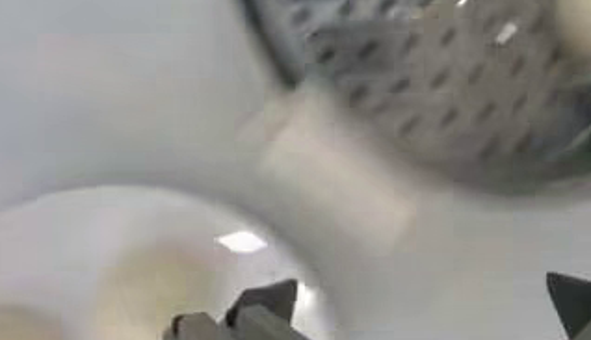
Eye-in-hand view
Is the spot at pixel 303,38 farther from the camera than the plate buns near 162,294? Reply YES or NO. NO
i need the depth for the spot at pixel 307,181 28.6 centimetres
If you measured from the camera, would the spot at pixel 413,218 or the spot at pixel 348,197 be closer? the spot at pixel 348,197
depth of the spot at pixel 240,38 46.8 centimetres
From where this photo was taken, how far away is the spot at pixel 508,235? 52.2 centimetres
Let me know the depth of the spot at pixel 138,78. 45.8 centimetres
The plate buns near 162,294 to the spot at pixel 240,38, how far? 19.6 centimetres
